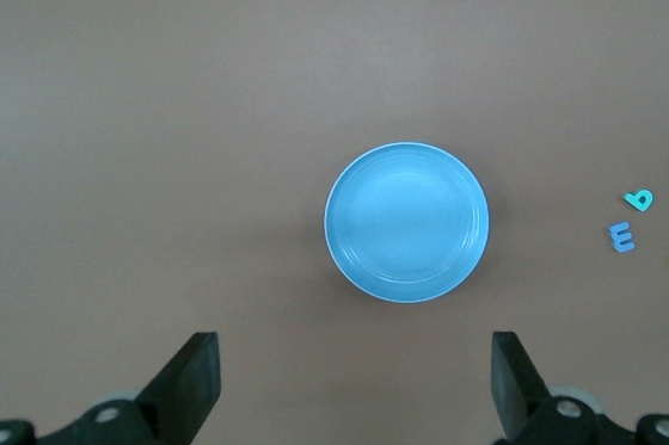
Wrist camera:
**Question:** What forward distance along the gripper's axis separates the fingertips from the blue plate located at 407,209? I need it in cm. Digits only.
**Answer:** 41.1

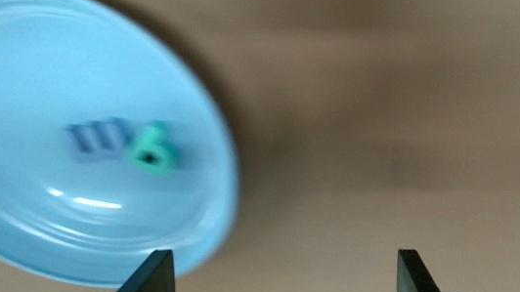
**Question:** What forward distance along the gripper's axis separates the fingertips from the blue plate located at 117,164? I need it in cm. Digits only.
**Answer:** 6.9

